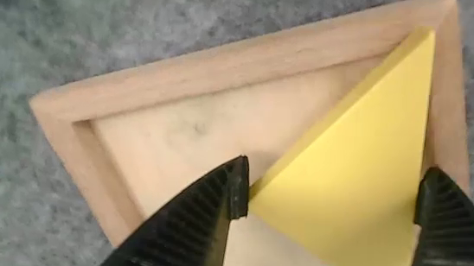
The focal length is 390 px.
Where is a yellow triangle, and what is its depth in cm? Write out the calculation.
Pixel: (339, 193)
Endpoints: (285, 154), (420, 168)
Apparent size = √((420 - 285)² + (168 - 154)²) = 136 px
True size ≈ 3.7 cm
Distance = focal length · true size / apparent size = 390 · 3.7 / 136 = 10.6 cm
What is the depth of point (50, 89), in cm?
12.2
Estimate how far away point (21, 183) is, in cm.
14.1
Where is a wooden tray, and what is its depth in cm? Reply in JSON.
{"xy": [135, 134], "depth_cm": 12.9}
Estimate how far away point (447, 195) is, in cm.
10.4
